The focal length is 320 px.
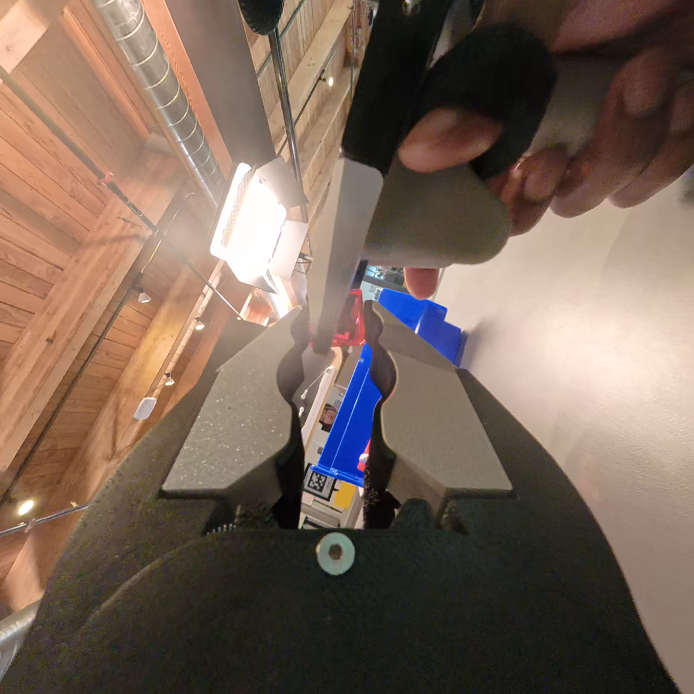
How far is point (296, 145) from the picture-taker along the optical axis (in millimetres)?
4372

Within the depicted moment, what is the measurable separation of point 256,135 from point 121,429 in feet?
10.62

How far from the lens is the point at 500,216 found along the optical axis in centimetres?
10.2

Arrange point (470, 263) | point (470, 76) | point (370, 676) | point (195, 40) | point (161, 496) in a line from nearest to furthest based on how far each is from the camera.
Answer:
point (370, 676) → point (161, 496) → point (470, 76) → point (470, 263) → point (195, 40)

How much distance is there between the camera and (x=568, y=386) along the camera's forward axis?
5.96 inches

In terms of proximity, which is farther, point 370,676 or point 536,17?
point 536,17

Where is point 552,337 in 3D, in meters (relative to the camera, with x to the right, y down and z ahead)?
(0.113, -0.006, 0.180)

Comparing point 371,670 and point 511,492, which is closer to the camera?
point 371,670

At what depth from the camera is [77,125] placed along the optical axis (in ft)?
6.99

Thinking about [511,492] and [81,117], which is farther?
[81,117]

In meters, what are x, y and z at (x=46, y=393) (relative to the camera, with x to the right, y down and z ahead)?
(-2.238, 0.342, 2.273)

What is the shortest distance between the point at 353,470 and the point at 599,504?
470mm

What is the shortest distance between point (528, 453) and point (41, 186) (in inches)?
123.46

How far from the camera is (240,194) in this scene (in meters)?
0.64

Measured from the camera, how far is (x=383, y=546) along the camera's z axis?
5.2 centimetres

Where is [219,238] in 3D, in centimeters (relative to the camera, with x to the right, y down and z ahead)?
(-27.9, -23.7, 67.2)

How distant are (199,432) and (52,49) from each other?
313.2 cm

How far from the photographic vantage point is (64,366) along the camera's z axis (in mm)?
2332

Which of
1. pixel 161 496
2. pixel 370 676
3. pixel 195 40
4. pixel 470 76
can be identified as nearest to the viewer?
pixel 370 676

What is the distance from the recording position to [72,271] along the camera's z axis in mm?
2421

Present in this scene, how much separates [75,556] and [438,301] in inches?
24.38

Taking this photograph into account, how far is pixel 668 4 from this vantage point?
0.300 feet

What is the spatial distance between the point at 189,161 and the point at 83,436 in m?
3.02
